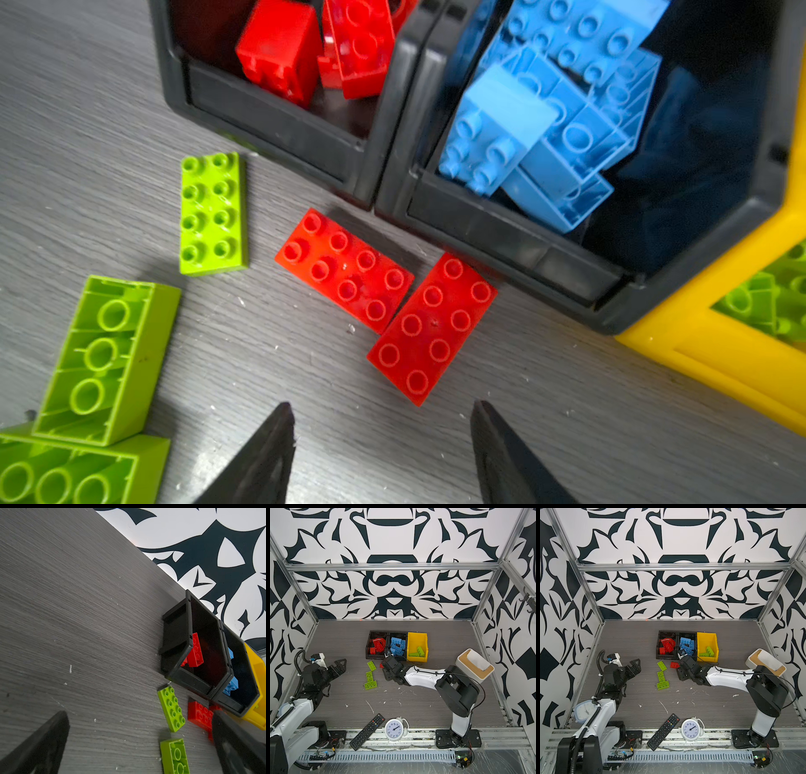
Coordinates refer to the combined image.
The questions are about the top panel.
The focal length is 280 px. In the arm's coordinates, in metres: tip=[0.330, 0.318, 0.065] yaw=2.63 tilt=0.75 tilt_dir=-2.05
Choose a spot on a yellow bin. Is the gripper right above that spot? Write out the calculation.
Yellow bin: pixel (698, 349)
Spot straight below the gripper: (387, 389)
Gap right in the picture ≈ 0.125 m
Gap up in the picture ≈ 0.018 m
Picture right, in the arm's axes = (cos(yaw), sin(yaw)) = (cos(2.63), sin(2.63)) = (-0.872, 0.490)
Picture up, in the arm's axes = (-sin(yaw), cos(yaw)) = (-0.490, -0.872)
Move = gap right × picture right + gap up × picture up = 0.125 × (-0.872, 0.490) + 0.018 × (-0.490, -0.872) = (-0.118, 0.046) m
Target = tip + move = (0.330, 0.318) + (-0.118, 0.046) = (0.212, 0.364) m
Length of the move = √((-0.118)² + 0.046²) = 0.127 m
Lined up (within 0.02 m)? 0.127 ≥ 0.02, so no
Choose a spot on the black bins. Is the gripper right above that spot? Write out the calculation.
Black bins: pixel (284, 126)
Spot straight below the gripper: (387, 389)
Gap right in the picture ≈ -0.047 m
Gap up in the picture ≈ 0.112 m
Picture right, in the arm's axes = (cos(yaw), sin(yaw)) = (cos(2.63), sin(2.63)) = (-0.872, 0.490)
Picture up, in the arm's axes = (-sin(yaw), cos(yaw)) = (-0.490, -0.872)
Move = gap right × picture right + gap up × picture up = -0.047 × (-0.872, 0.490) + 0.112 × (-0.490, -0.872) = (-0.014, -0.121) m
Target = tip + move = (0.330, 0.318) + (-0.014, -0.121) = (0.316, 0.197) m
Length of the move = √((-0.014)² + (-0.121)²) = 0.122 m
Lined up (within 0.02 m)? 0.122 ≥ 0.02, so no
